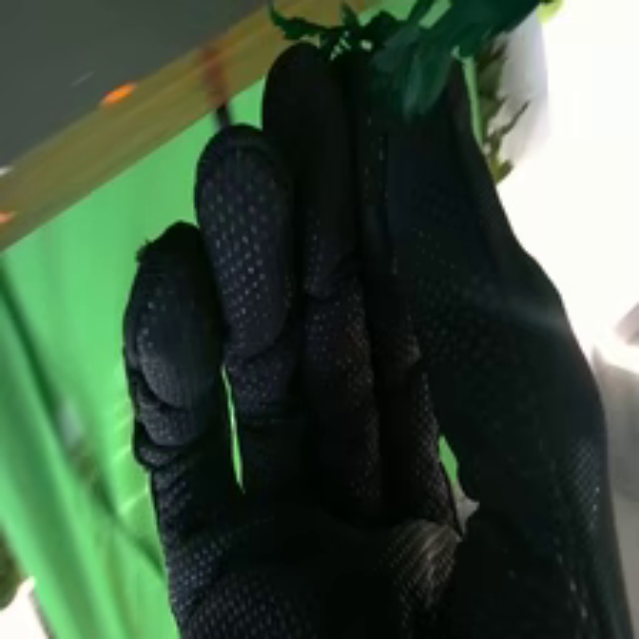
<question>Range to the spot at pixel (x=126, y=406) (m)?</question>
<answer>1.19 m.</answer>
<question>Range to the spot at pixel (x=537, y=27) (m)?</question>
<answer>2.38 m.</answer>
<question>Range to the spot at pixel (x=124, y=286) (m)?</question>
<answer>1.15 m.</answer>
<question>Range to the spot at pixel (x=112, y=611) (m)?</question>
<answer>1.22 m.</answer>
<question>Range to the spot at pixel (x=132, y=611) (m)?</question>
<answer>1.24 m.</answer>
